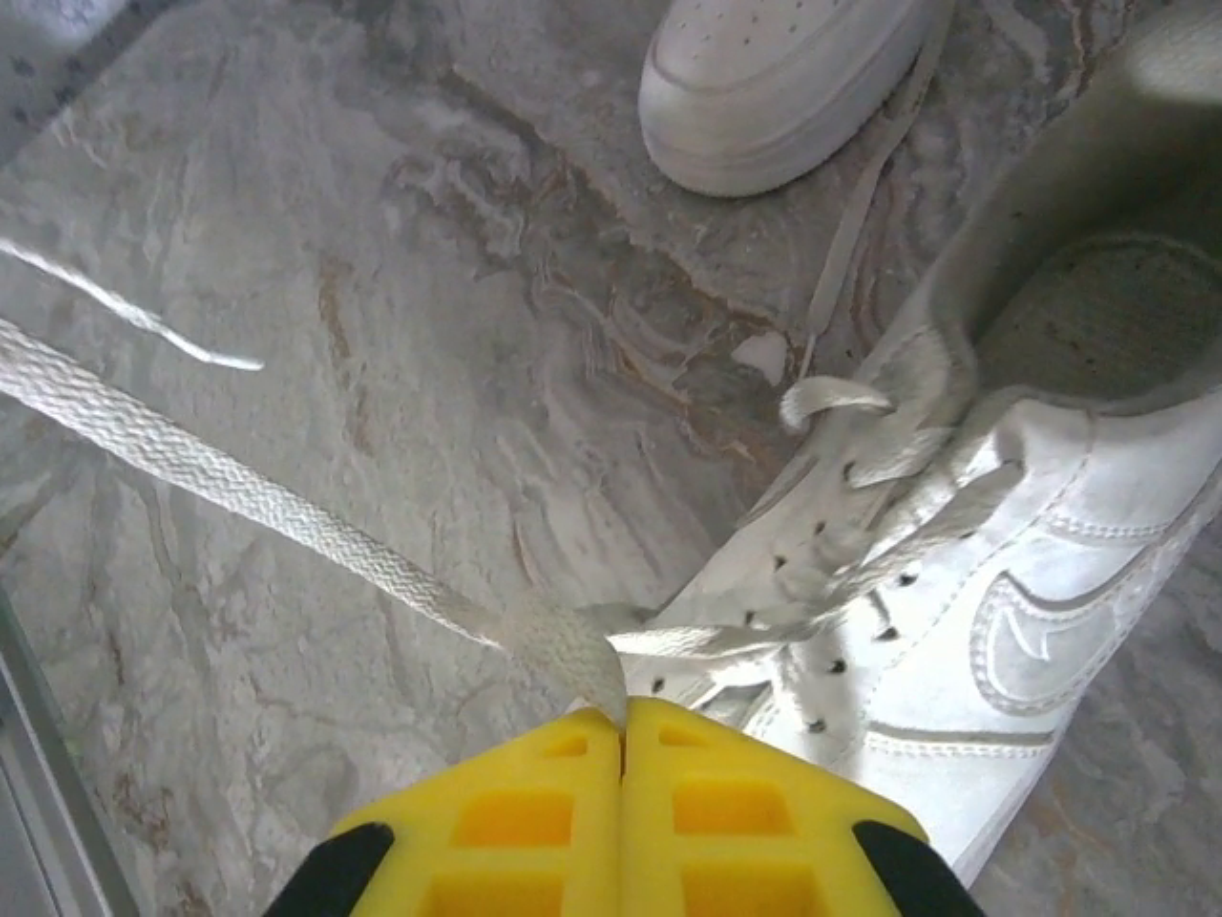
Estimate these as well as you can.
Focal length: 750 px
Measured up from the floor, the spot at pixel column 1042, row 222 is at 78 millimetres.
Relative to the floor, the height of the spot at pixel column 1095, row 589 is 68 millimetres.
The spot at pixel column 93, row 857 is 0 millimetres above the floor.
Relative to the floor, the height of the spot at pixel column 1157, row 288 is 31 millimetres.
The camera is 237 millimetres above the floor.
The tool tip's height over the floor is 142 millimetres.
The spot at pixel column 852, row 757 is 62 millimetres above the floor.
